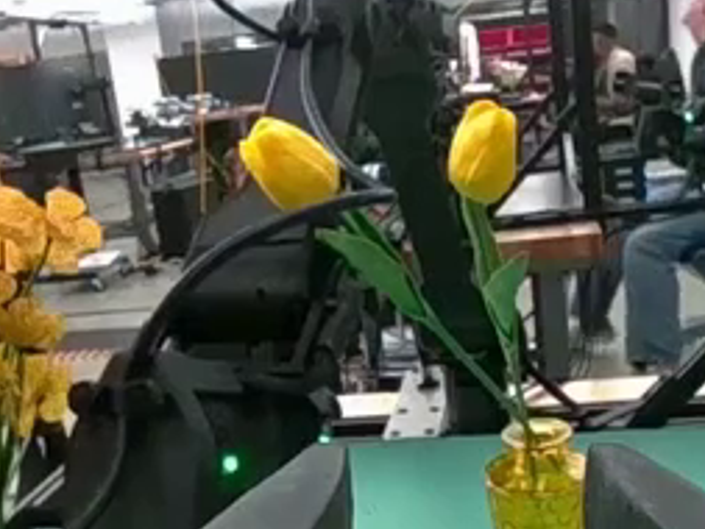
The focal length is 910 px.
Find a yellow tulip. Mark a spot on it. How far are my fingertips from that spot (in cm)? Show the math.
Where the fingertips would meet: at (480, 492), depth: about 11.0 cm
Yellow tulip: at (288, 160), depth: about 41.6 cm
Ahead = object depth - fingertip depth = 41.6 - 11.0 = 30.6 cm
Right of the fingertips: about -6.0 cm
Down from the fingertips: about -9.9 cm
Total distance = sqrt(ahead^2 + right^2 + down^2) = sqrt(30.6^2 + (-6.0)^2 + (-9.9)^2) = 32.7 cm
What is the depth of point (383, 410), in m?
0.897
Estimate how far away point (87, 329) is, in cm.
452.6
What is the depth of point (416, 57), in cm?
53.7
